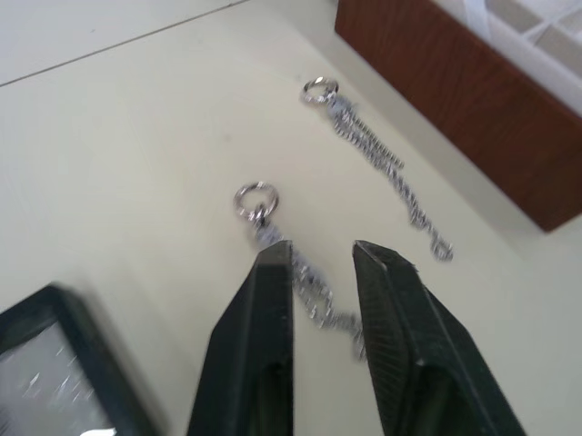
(1) Compared with the black display case near x=55, y=364, is pixel x=355, y=18 closer to the camera?
Solution: no
(2) Distance of the black display case near x=55, y=364 relative to pixel x=401, y=315 (cm)?
Solution: 12.8 cm
(3) Is pixel x=401, y=315 nearer the camera than pixel x=469, y=96, or is it the reverse?
Solution: pixel x=401, y=315
(4) Guess how far pixel x=375, y=367 is from the lens. In cm, please.
Solution: 7.9 cm
(5) In three-dimensional space, how far apart are pixel x=208, y=352 and pixel x=77, y=66 (cm)?
Solution: 20.4 cm
(6) Tell me the distance from the camera to pixel x=208, y=352. In cm, please.
Solution: 6.3 cm
(7) Estimate the distance from the camera to pixel x=381, y=43. In cm, please.
Solution: 19.9 cm
(8) If you measured straight from pixel x=375, y=367 to pixel x=381, y=43 with a ruler, what would you get (cm)?
Solution: 17.8 cm
